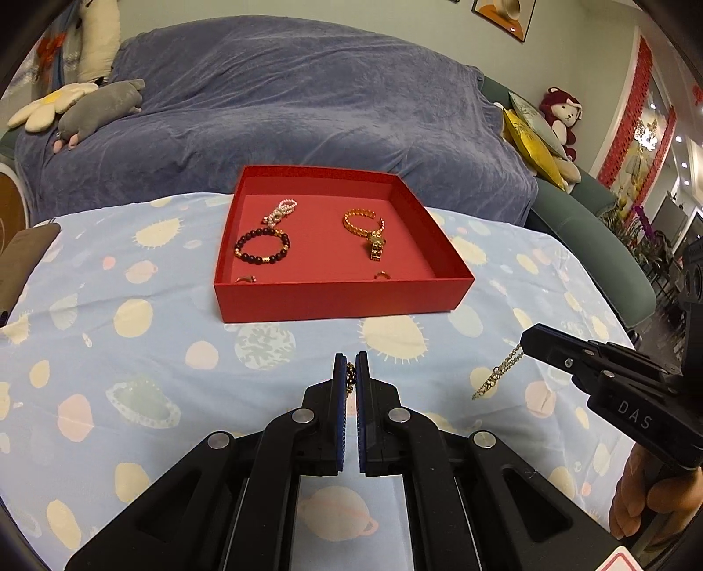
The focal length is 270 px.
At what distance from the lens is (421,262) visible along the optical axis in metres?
0.335

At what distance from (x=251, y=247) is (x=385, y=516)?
289 millimetres

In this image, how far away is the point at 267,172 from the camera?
0.348m

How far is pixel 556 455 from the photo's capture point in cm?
18.2

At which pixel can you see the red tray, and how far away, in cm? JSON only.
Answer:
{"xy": [343, 294], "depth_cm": 22.4}

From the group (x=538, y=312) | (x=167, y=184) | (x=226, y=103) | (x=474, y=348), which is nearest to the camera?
(x=474, y=348)

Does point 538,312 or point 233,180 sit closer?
point 538,312

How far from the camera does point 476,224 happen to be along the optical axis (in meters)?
0.467

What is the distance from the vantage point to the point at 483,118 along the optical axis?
3.643 feet

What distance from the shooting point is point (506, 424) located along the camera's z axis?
20.4 cm

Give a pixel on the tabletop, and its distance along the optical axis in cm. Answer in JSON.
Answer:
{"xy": [132, 351], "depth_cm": 17.2}

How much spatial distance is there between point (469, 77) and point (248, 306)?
1.728 metres

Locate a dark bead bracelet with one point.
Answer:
(262,247)

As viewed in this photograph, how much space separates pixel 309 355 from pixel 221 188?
27.07 inches

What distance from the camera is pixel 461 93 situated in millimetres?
1078

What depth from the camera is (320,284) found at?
20.9 centimetres

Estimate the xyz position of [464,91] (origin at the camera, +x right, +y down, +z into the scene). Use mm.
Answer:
(607, -1116, 1085)

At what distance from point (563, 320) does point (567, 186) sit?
4.989 feet

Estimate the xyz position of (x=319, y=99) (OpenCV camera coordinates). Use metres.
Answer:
(-0.134, -0.782, 0.880)

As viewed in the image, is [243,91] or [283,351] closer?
[283,351]
